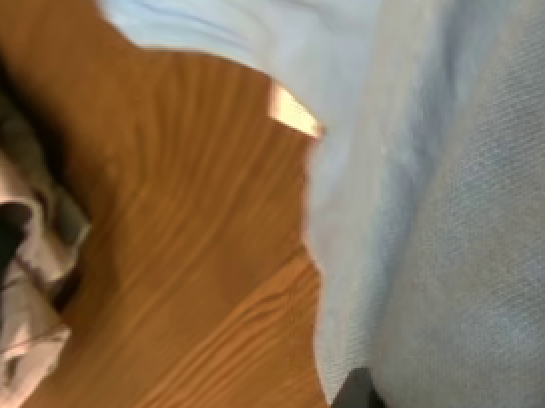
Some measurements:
Next, the distance between the surface at (x=313, y=273) and the surface at (x=103, y=103). Give it in cm. About 16.6 centimeters
Next, the distance between the surface at (x=7, y=63) and the surface at (x=21, y=263). Give it in cm. About 13.7 centimeters
Next, the distance between the surface at (x=139, y=277) and the surface at (x=223, y=213). Give it in cm. About 10.3 centimeters
The surface at (x=103, y=103) is how far from the camera in cm? About 42.0 centimeters
Pick the farther one: the surface at (x=139, y=277) or the surface at (x=223, y=213). The surface at (x=139, y=277)
Figure out the depth difference between the surface at (x=7, y=63) and the closer surface at (x=313, y=273)
Give it in cm. About 8.9 centimeters
Give the depth of the surface at (x=21, y=263) relative to the camera. Give it in cm. About 41.1 centimeters
What depth does the camera see the surface at (x=133, y=115) at in cm? About 40.8 centimeters
